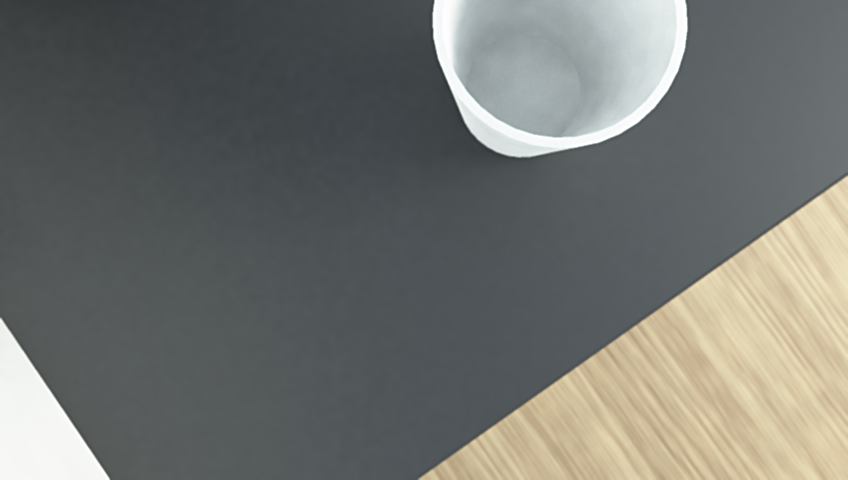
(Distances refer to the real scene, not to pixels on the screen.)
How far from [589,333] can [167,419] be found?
0.615 ft

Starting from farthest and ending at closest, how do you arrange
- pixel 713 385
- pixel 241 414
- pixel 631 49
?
pixel 713 385 → pixel 241 414 → pixel 631 49

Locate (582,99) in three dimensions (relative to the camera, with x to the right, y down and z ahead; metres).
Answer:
(0.068, -0.061, 0.367)

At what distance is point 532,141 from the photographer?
26.8 centimetres

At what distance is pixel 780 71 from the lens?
37.5 centimetres

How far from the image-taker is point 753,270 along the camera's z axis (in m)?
1.048

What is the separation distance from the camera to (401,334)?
1.216 ft

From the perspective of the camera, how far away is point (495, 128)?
268 millimetres

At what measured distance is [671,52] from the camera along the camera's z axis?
271 mm

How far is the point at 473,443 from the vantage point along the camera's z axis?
3.410 feet

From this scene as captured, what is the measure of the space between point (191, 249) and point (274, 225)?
3.8 cm

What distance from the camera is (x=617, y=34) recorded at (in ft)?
1.048

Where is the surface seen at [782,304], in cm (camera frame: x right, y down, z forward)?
(44.1, 7.9, 104.6)

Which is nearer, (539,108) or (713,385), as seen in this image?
(539,108)

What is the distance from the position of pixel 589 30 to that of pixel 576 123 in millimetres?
39

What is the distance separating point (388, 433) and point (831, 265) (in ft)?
2.808

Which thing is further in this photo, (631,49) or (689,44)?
(689,44)
